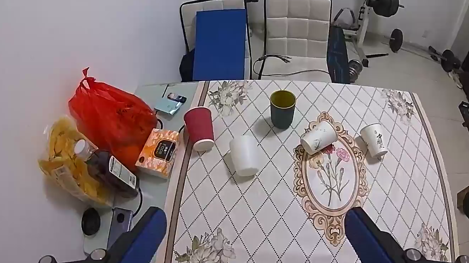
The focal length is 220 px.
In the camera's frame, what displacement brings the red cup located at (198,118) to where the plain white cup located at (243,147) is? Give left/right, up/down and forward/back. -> right 13.7 cm, down 8.3 cm, back 4.9 cm
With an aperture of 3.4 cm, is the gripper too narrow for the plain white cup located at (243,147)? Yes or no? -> yes
